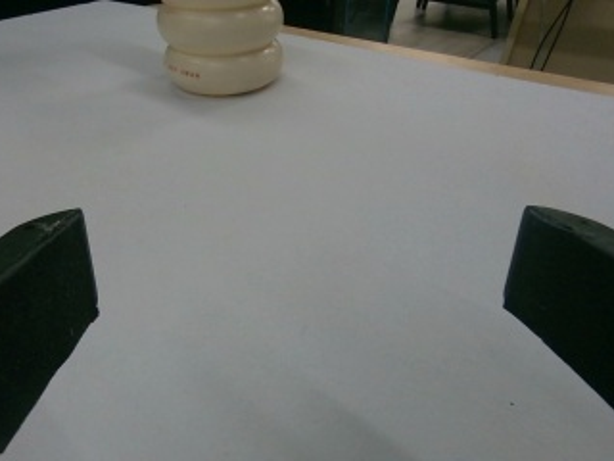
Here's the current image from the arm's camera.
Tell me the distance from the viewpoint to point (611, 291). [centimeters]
~7.2 centimeters

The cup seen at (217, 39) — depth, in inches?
~12.1 inches

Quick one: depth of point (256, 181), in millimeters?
~244 millimeters

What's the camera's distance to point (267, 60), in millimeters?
~337 millimeters

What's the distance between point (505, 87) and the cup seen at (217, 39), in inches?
~9.6 inches

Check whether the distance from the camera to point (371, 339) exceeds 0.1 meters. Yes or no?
yes

